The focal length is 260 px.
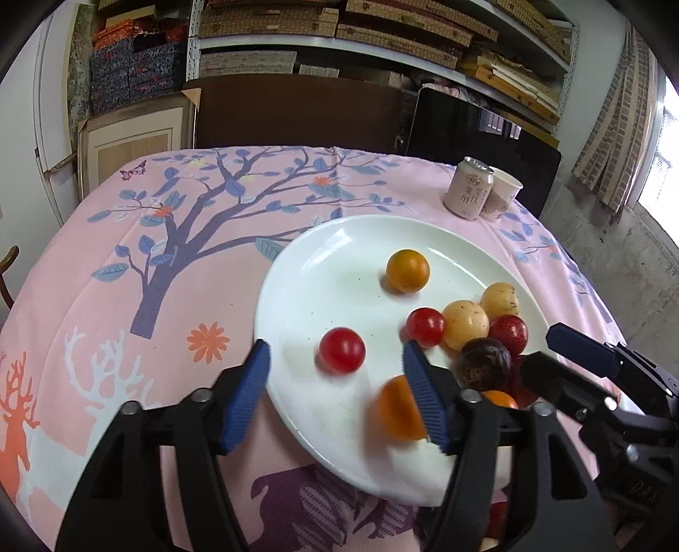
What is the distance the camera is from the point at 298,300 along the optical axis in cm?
19.0

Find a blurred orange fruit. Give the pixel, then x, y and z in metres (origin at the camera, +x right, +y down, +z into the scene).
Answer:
(399, 407), at (0.034, 0.067, 0.124)

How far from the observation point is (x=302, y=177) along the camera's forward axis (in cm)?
37.1

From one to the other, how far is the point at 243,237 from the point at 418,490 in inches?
10.17

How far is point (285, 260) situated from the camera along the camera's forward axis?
19.0 centimetres

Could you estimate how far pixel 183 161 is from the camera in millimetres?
374

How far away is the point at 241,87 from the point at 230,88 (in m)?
0.045

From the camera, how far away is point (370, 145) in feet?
3.275

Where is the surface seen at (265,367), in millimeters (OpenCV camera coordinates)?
(-30, 37, 105)

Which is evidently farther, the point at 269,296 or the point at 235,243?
the point at 235,243

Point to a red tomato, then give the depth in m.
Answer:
[341,350], 0.149 m

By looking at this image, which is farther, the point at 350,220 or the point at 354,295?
the point at 350,220

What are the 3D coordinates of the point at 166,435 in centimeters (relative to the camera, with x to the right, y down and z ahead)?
(-5.3, 4.8, 5.8)

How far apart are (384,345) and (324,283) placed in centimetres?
6.9

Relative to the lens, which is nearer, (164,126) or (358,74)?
(164,126)

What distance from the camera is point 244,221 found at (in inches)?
10.80

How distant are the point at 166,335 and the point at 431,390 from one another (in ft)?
0.604

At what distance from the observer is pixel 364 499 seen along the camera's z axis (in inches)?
4.48

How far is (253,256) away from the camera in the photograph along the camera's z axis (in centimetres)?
23.7

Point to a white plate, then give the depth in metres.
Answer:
(339, 254), 0.232 metres
